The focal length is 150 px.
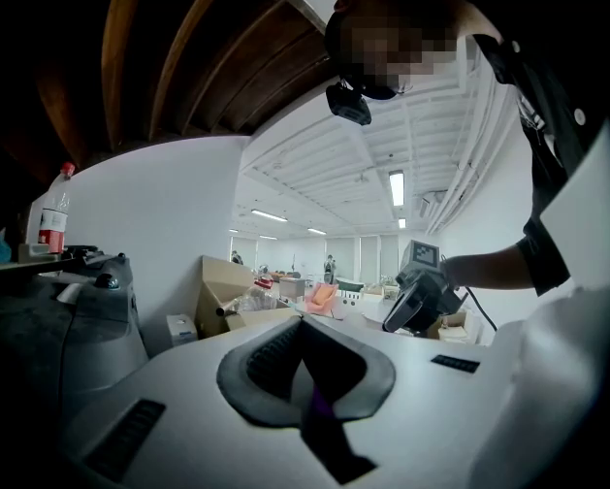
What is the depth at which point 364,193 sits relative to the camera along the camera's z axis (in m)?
2.859

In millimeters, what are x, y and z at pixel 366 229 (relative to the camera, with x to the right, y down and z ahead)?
(2040, -502, 4685)

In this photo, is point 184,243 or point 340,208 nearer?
point 184,243

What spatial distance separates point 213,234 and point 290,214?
10.557 ft

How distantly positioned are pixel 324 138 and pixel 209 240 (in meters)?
1.693

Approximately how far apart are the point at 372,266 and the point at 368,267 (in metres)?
0.170

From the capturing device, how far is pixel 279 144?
53.88 inches

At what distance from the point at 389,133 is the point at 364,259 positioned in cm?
416.6

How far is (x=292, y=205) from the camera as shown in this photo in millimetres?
3595

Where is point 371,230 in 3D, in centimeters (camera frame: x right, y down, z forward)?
(222.2, -46.7, 462.5)

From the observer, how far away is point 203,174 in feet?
3.489

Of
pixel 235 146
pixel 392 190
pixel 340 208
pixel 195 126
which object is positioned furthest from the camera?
pixel 340 208

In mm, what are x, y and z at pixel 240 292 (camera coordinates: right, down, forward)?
(-591, 447, 1254)

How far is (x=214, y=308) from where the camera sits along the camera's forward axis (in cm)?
69.1

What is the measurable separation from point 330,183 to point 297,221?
2.156 meters

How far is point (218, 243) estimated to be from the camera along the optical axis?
1.251 metres

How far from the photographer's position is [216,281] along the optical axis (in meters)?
1.090

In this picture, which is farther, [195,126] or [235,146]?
[235,146]

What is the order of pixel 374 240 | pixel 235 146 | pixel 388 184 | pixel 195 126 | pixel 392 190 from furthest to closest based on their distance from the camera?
1. pixel 374 240
2. pixel 388 184
3. pixel 392 190
4. pixel 235 146
5. pixel 195 126

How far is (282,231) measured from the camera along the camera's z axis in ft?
17.849

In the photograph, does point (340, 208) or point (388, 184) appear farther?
point (340, 208)

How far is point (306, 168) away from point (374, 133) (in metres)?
1.121

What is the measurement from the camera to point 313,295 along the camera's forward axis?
340.2cm
